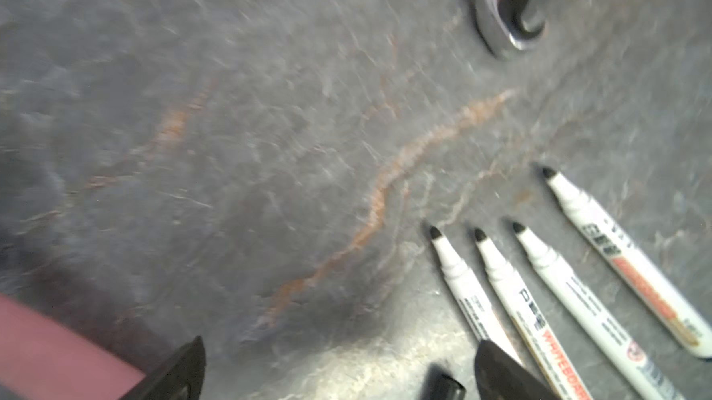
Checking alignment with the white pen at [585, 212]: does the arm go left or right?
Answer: Right
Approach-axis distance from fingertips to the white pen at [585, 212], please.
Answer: About 2.4 inches
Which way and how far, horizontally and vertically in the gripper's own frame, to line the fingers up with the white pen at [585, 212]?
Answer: 5.2 inches right, 0.9 inches up
